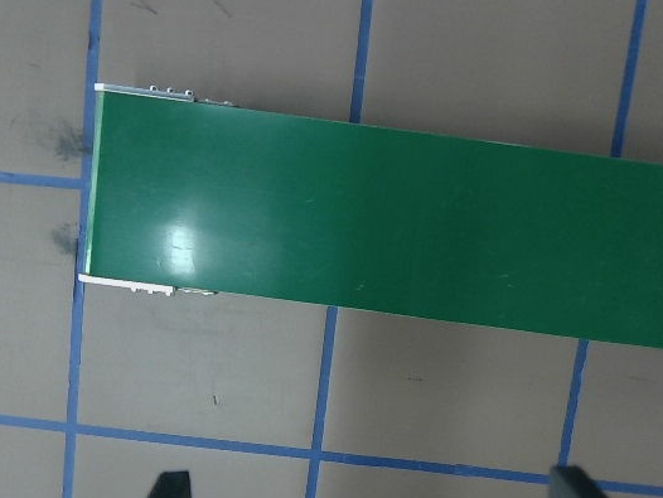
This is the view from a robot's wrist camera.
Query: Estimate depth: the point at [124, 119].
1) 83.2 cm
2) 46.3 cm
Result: 2) 46.3 cm
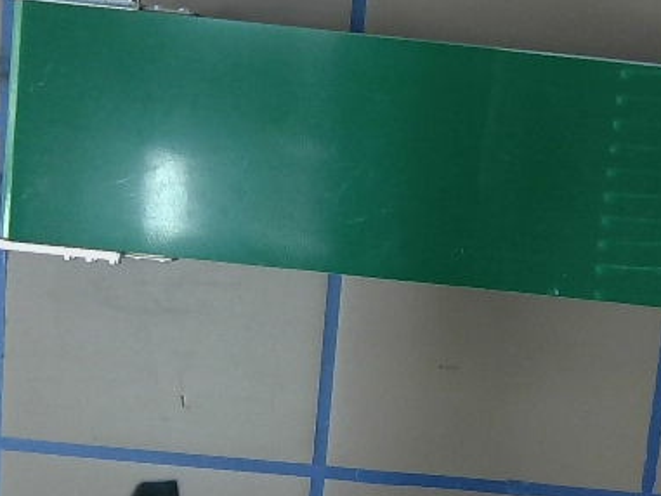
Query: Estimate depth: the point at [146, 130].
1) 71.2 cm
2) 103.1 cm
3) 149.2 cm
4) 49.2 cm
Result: 4) 49.2 cm
